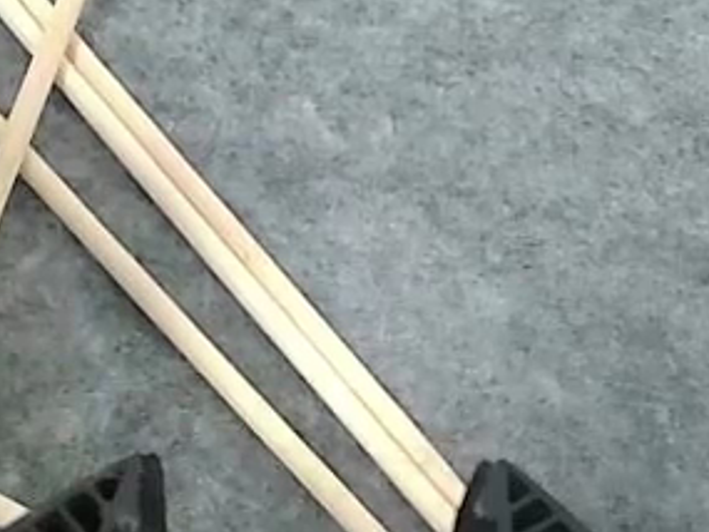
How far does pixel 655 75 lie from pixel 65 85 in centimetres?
14.5

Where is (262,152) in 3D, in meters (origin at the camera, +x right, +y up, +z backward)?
(-0.021, 0.026, -0.256)

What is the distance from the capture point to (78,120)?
0.817ft

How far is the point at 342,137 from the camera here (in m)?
0.262

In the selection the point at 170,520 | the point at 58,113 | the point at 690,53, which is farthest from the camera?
the point at 690,53

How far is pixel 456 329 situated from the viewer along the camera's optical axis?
243 millimetres

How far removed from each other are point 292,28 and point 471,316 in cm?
8.5

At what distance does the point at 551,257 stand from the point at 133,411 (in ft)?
0.330

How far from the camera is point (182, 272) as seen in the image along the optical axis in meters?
0.235

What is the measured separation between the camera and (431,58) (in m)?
0.279

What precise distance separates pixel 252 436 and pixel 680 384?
9.4cm

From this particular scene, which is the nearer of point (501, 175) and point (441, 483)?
point (441, 483)

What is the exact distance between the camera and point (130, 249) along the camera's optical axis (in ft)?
0.772

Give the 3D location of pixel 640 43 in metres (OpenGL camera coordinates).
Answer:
(0.072, 0.056, -0.294)

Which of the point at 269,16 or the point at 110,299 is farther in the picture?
the point at 269,16

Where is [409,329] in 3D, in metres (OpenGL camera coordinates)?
(0.012, -0.014, -0.241)

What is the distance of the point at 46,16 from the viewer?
0.258 meters

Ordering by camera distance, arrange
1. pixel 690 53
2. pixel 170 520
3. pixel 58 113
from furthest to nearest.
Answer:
1. pixel 690 53
2. pixel 58 113
3. pixel 170 520

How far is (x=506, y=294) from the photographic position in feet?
0.820

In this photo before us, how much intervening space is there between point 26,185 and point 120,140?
0.023 m

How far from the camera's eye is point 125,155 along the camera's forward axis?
0.795ft

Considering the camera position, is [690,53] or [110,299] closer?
[110,299]

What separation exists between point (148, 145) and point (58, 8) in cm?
4.2
